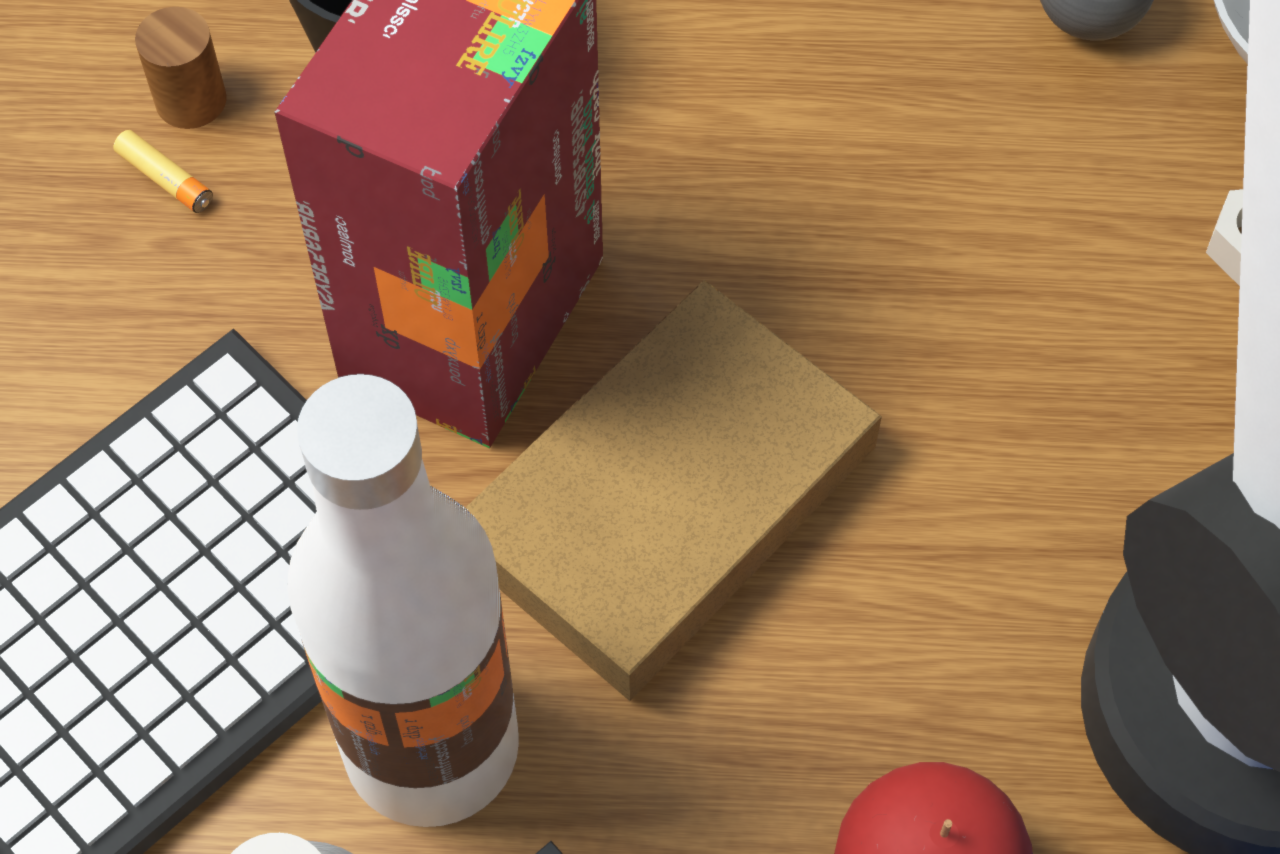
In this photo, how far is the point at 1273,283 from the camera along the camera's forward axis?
0.575 m

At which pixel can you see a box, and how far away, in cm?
[449, 193], 68.8 cm

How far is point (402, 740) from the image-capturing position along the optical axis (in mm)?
693

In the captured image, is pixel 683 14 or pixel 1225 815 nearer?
pixel 1225 815

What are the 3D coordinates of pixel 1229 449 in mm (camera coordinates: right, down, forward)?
(214, 8, 834)

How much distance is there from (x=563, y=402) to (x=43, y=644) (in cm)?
20.3

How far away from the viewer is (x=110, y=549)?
2.614 feet

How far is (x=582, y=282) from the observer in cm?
85.7

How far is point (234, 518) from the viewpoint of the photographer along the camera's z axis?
80.2 centimetres

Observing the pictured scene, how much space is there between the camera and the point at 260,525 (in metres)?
0.804

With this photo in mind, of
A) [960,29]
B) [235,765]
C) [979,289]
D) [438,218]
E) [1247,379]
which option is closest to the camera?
[1247,379]

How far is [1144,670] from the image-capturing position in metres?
0.757

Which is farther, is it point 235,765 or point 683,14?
point 683,14

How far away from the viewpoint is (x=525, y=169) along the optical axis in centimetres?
73.7

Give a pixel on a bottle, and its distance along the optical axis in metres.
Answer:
(400, 613), 0.630 metres

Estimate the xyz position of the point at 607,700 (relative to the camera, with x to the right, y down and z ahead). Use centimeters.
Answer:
(-1.1, 9.4, 78.9)

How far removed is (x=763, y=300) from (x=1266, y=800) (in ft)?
0.855

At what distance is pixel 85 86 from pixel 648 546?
308 millimetres

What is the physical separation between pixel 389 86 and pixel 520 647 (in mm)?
208
